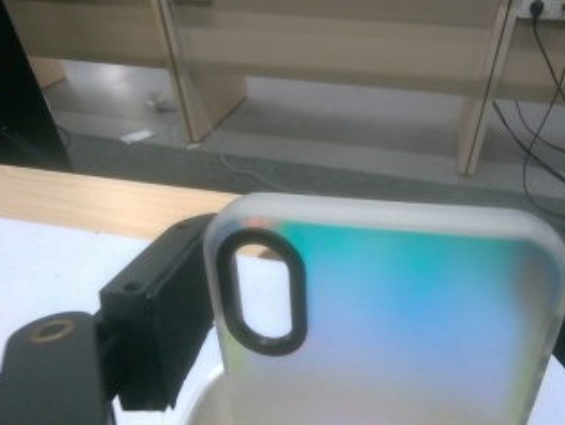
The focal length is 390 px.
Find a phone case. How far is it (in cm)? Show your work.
Position in the image: (430, 285)
Edge pixels: (215, 309), (564, 309)
Apparent size = 564 − 215 = 349 px
Real size ≈ 6.6 cm
Distance from the camera = focal length × real size ÷ apparent size = 390 × 6.6 ÷ 349 = 7.4 cm
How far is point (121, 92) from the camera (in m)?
2.182
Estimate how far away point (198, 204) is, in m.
0.379
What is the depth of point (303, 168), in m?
1.602
